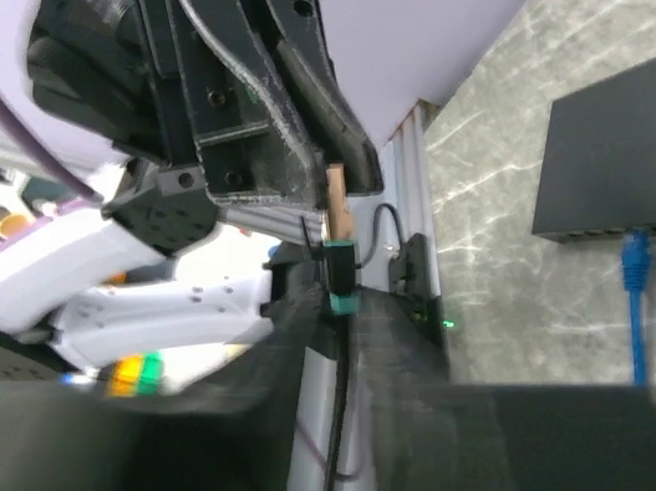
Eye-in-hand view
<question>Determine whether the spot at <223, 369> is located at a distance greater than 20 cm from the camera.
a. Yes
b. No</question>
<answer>b</answer>
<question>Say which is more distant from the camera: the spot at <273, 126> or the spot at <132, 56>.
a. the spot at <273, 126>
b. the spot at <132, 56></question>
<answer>b</answer>
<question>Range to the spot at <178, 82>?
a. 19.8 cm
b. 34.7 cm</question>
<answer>a</answer>
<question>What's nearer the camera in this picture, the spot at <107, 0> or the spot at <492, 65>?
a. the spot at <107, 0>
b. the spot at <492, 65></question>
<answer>a</answer>
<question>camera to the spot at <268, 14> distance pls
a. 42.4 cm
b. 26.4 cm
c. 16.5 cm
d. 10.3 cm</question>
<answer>c</answer>
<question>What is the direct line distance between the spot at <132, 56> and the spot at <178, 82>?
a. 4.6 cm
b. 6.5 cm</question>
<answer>b</answer>
